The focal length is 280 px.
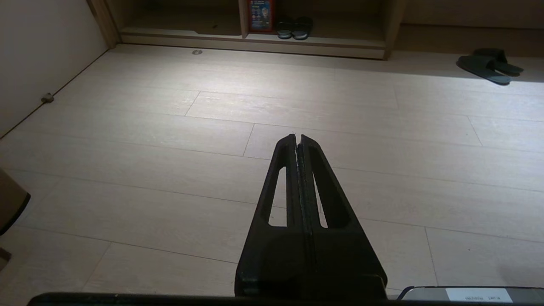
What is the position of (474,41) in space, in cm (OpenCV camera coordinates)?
(122.8, -69.4, 166.7)

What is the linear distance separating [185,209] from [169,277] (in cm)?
21.4

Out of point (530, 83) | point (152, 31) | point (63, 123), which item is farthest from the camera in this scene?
point (152, 31)

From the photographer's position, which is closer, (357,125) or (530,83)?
(357,125)

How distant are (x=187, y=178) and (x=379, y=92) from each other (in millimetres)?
961

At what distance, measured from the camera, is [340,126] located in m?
1.151

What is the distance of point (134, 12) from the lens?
5.917 ft

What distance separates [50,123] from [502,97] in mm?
2057

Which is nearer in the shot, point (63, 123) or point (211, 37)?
point (63, 123)

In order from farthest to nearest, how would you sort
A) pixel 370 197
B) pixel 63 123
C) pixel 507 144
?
pixel 63 123
pixel 507 144
pixel 370 197

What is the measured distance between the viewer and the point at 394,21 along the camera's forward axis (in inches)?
55.24

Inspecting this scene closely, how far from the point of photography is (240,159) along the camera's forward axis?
1.035 metres

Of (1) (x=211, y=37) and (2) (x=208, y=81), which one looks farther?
(1) (x=211, y=37)

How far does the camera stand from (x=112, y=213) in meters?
0.886

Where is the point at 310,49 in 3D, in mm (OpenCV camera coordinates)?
(213, -598, 1567)

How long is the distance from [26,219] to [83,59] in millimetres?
1005

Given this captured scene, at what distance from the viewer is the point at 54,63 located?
4.451 feet

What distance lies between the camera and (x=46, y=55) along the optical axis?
4.317 ft

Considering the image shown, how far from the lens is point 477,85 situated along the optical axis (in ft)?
4.411

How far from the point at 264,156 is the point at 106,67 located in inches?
44.94

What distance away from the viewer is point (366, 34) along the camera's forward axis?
1599mm

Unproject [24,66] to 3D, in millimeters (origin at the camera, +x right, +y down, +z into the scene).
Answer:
(-1111, -393, 1224)

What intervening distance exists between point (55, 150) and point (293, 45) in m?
1.245
